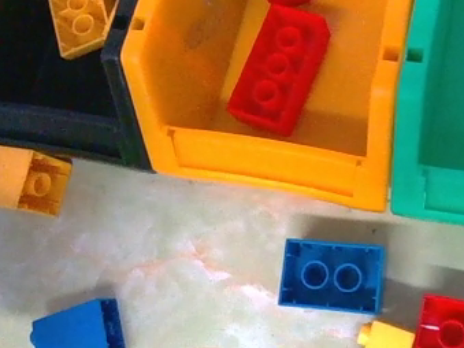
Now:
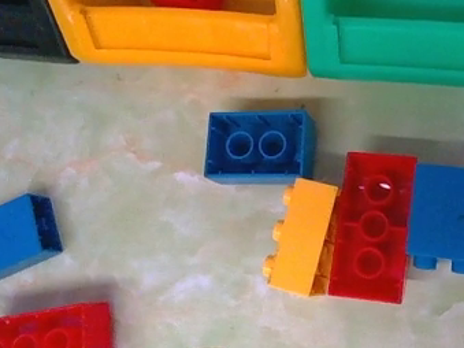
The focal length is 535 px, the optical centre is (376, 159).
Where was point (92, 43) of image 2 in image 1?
[175, 161]
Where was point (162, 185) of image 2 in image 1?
[229, 297]
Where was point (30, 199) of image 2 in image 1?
[100, 304]
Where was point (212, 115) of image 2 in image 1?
[289, 241]
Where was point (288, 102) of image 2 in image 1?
[359, 224]
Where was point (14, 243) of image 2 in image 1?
[82, 347]
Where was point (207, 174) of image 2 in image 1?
[281, 302]
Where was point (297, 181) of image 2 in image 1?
[375, 323]
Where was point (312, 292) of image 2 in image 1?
out of view
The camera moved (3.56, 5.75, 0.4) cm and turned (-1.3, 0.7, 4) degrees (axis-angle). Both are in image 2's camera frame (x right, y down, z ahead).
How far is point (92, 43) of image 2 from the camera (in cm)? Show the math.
In image 1: (175, 161)
Lens distortion: small
Corrected for the turn = (175, 161) rotated by (1.3, -0.7, -4) degrees = (168, 163)
Parallax in y = 163 - 43 = 120 px
Pixels from centre = 163 - 159 = 4 px
Depth = (focal length * move down - pixels from centre * move ahead) / parallax = (535 * 5.75 - 4 * 0.4) / 120 = (3076.25 - 1.6) / 120 = 3074.65 / 120 = 25.6 cm
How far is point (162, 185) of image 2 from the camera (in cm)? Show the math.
In image 1: (229, 297)
Lens distortion: small
Corrected for the turn = (229, 297) rotated by (1.3, -0.7, -4) degrees = (232, 295)
Parallax in y = 295 - 185 = 110 px
Pixels from centre = 295 - 159 = 136 px
Depth = (focal length * move down - pixels from centre * move ahead) / parallax = (535 * 5.75 - 136 * 0.4) / 110 = (3076.25 - 54.4) / 110 = 3021.85 / 110 = 27.5 cm
